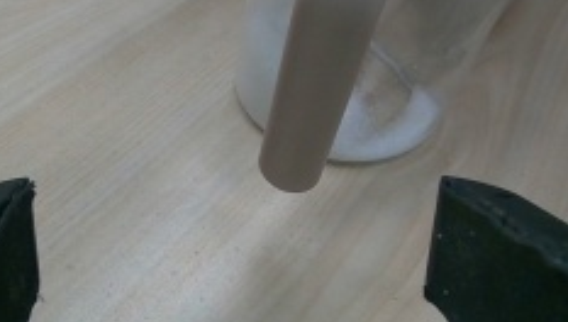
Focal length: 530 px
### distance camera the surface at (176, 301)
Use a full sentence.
Looking through the camera, the surface at (176, 301) is about 149 mm away.

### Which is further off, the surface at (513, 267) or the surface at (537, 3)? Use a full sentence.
Out of the surface at (513, 267) and the surface at (537, 3), the one further from the camera is the surface at (537, 3).

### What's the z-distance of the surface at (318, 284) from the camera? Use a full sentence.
The surface at (318, 284) appears at a camera distance of 161 mm.

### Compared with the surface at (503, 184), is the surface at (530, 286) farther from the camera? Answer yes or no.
No

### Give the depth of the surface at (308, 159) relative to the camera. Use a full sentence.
The surface at (308, 159) has a depth from the camera of 144 mm.

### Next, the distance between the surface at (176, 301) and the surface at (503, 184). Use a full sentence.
The surface at (176, 301) and the surface at (503, 184) are 123 mm apart.

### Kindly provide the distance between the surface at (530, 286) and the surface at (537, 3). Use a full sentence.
The vector from the surface at (530, 286) to the surface at (537, 3) has a length of 247 mm.

